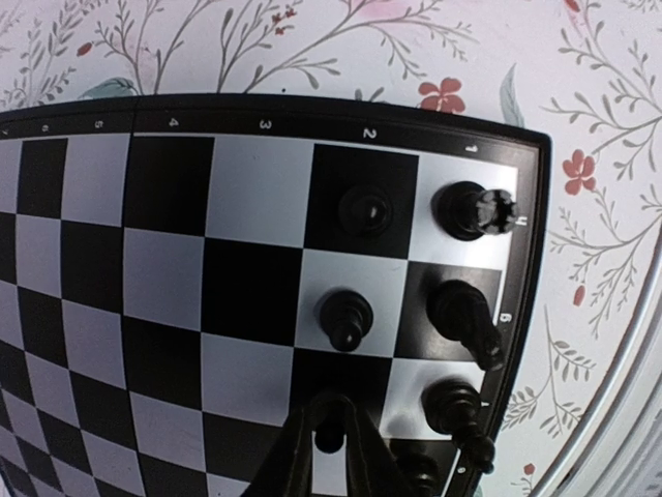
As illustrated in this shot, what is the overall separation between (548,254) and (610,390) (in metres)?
0.083

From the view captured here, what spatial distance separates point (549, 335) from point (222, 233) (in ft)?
0.423

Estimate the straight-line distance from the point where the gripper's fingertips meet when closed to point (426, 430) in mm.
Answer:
40

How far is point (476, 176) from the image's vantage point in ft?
0.328

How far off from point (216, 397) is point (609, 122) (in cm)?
18.9

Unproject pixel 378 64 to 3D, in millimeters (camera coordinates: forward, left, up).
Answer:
(114, -18, 64)

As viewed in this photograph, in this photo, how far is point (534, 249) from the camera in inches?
3.99

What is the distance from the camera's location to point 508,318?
0.339 ft

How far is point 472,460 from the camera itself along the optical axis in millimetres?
77

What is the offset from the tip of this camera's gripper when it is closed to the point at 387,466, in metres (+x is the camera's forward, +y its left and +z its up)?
(-0.031, -0.012, 0.006)

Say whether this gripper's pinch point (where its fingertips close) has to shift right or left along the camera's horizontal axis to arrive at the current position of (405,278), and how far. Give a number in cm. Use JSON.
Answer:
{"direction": "right", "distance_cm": 2.3}

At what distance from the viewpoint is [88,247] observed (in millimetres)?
109

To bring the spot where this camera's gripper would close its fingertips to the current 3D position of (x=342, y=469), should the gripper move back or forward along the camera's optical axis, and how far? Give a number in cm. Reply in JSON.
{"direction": "forward", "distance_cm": 1.8}

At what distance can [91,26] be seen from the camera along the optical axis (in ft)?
0.384

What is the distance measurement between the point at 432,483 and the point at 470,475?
0.78 inches

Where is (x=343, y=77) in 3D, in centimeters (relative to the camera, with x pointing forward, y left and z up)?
(11.5, -0.6, 5.9)

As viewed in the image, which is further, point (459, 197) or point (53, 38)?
point (53, 38)

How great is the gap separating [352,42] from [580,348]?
0.503 ft

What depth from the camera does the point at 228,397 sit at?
4.37 inches

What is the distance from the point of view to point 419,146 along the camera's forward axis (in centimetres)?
10.0

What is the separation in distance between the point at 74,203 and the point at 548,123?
0.182 metres

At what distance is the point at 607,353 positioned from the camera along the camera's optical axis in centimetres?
11.9

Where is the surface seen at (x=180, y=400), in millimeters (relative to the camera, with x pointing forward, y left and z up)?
(112, 54, -57)
